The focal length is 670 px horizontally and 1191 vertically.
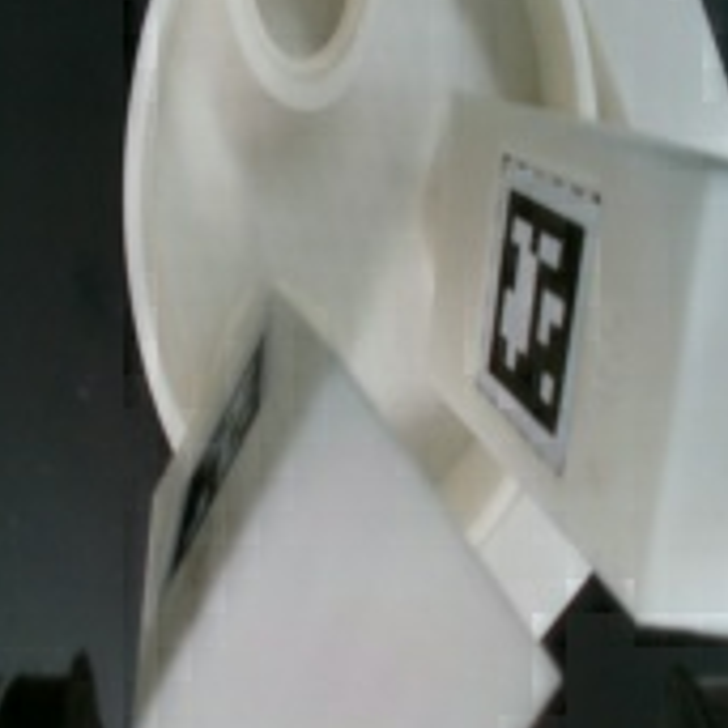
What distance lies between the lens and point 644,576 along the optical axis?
3.99 inches

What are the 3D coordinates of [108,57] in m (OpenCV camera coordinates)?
(-0.061, -0.041, 0.159)

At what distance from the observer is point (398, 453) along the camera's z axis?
0.076 meters

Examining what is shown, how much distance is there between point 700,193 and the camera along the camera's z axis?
3.75 inches

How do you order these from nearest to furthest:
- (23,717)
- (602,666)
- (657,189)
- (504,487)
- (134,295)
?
(23,717) → (657,189) → (134,295) → (504,487) → (602,666)

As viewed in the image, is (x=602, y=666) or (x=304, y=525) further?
(x=602, y=666)

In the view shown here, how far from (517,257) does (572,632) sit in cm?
9.7

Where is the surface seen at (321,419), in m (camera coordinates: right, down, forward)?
(-0.005, 0.003, 0.074)

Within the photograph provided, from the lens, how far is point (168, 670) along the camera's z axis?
7.7 cm

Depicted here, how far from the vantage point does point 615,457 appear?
0.352 feet

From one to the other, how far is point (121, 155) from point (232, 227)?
0.029 metres

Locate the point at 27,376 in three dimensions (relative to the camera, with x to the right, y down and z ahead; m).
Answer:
(-0.085, 0.002, 0.167)

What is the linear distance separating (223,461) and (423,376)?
3.65 inches

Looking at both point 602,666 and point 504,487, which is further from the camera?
point 602,666

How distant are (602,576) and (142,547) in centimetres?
12.0

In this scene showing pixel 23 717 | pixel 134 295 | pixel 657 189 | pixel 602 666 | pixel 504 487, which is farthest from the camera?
pixel 602 666

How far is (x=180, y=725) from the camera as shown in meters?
0.077

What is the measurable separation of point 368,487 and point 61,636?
13.6cm

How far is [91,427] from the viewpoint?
0.171 meters

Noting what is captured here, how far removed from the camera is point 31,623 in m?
0.177

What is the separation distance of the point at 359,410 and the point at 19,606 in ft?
0.462

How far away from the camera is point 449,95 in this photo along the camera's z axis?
0.557 ft

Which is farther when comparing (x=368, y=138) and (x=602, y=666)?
(x=602, y=666)
